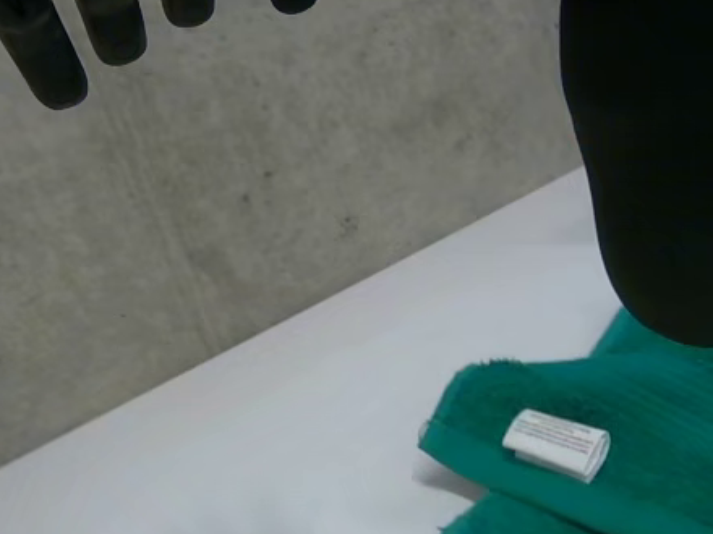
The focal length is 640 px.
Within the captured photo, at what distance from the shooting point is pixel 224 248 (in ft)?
2.36

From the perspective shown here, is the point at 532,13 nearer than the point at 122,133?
No

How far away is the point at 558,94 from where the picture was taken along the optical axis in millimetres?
952

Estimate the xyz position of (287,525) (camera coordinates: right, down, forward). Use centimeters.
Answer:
(-4.0, 14.7, 36.3)

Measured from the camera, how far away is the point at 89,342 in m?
0.66

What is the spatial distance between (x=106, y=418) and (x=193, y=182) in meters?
0.27

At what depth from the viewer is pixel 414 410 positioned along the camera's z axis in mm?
436

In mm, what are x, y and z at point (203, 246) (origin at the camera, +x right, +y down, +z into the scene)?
(-173, -23, 708)

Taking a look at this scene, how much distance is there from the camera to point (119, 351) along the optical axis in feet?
2.20

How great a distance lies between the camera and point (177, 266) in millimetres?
695

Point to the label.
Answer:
(559,444)

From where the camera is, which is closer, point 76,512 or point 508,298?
point 76,512

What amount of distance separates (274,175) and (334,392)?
1.066 feet

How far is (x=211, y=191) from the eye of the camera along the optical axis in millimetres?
708

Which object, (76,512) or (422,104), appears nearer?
(76,512)

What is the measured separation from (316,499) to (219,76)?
498 mm

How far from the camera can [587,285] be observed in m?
0.54

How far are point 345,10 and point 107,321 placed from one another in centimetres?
46.6
